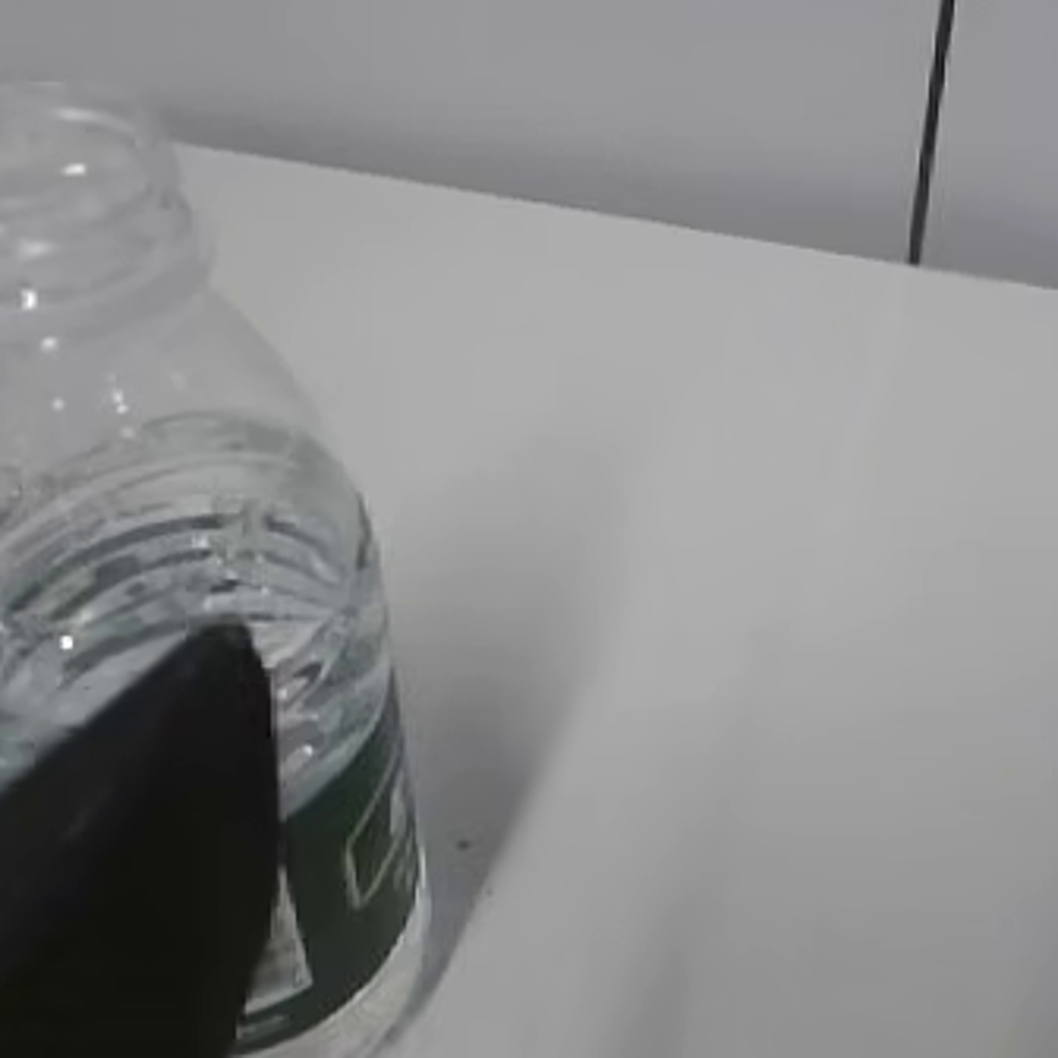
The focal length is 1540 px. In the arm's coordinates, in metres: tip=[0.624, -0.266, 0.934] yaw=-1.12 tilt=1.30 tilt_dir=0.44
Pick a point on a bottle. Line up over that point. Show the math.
Bottle: at (124, 486)
Going straight down, the gripper lands: below the picture
Error right in the picture: about -0.069 m
Error up in the picture: about 0.069 m
Picture right, in the arm's axes = (cos(yaw), sin(yaw)) = (cos(-1.12), sin(-1.12)) = (0.436, -0.900)
Picture up, in the arm's axes = (-sin(yaw), cos(yaw)) = (0.900, 0.436)
Move = error right * picture right + error up * picture up = -0.069 * (0.436, -0.900) + 0.069 * (0.900, 0.436) = (0.032, 0.092) m
Target = tip + move = (0.624, -0.266) + (0.032, 0.092) = (0.656, -0.174) m
Distance to move = sqrt(0.032^2 + 0.092^2) = 0.097 m
Already lined up (within 0.02 m)? 0.097 >= 0.02, so no
